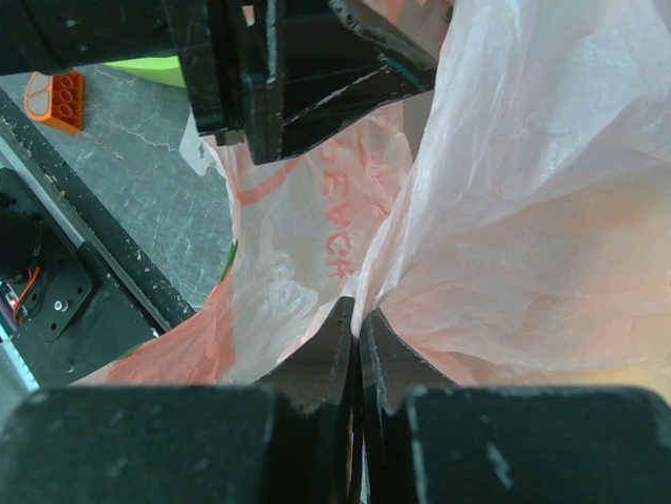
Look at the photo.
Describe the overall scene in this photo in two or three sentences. A black gripper is closed on a thin, crumpled plastic bag that is whitish with red-orange areas and some red lettering. Behind it is a grey surface with a small orange block and part of a bright green object near the top. Dark machinery with a few wires shows along the left side.
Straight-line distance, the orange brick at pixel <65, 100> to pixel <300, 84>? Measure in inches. ~15.3 inches
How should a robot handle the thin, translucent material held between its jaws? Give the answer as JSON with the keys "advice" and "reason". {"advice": "Keep a firm pinch on a gathered fold and move slowly, without snagging it on nearby parts", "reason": "Thin plastic is floppy and can slip, tear or catch"}
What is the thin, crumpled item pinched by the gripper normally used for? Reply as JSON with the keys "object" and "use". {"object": "plastic bag", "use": "holding and carrying things"}
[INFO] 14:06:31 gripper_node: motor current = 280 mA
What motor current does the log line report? 280 mA
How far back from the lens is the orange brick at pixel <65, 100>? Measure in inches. ~17.7 inches
